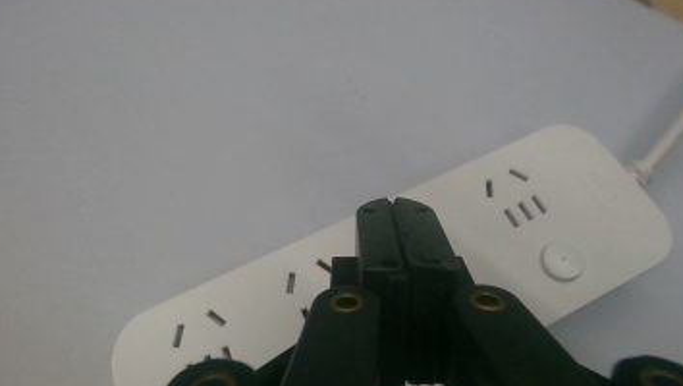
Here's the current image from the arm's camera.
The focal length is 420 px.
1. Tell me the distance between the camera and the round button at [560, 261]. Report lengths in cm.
14.9 cm
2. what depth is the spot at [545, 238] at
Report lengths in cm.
15.4 cm
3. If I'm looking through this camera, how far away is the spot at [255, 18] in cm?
26.1 cm
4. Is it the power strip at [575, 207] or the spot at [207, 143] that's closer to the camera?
the power strip at [575, 207]
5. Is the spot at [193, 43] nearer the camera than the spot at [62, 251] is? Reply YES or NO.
NO
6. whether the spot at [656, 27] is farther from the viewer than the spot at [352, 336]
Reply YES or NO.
YES
